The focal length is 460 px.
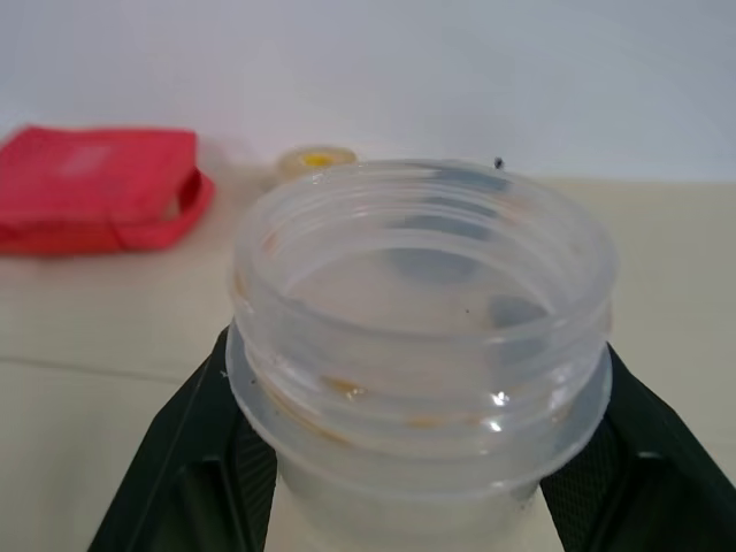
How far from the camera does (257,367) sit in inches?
2.60

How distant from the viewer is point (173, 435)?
0.060 m

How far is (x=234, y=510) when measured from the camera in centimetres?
6.2

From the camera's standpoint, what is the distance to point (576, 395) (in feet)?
0.217

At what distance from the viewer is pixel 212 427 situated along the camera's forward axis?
6.0 centimetres

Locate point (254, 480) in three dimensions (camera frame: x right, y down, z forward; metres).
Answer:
(-0.015, 0.029, 0.064)

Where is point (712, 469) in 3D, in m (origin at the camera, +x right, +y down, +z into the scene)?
(0.046, 0.026, 0.059)

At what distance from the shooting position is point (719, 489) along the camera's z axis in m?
0.058

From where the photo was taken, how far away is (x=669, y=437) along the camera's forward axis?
0.062m

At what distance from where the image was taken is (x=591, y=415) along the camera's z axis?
0.217 feet

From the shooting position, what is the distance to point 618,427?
2.46 inches

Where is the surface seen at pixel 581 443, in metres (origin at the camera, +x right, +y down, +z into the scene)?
(0.031, 0.024, 0.065)
